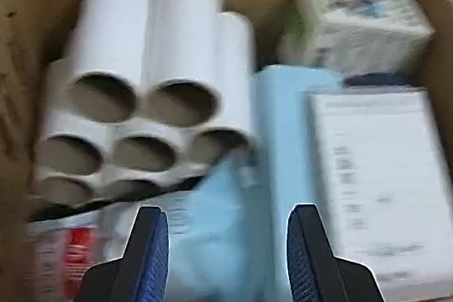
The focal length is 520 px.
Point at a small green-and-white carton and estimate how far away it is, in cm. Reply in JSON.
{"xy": [356, 30], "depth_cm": 32.3}
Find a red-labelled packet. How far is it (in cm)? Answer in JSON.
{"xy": [65, 252], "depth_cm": 26.1}
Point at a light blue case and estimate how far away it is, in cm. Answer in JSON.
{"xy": [286, 156], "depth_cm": 29.2}
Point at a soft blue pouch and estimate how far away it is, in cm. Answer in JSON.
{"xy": [214, 239], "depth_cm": 27.3}
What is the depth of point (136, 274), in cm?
9.2
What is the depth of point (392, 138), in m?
0.29
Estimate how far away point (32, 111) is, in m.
0.31
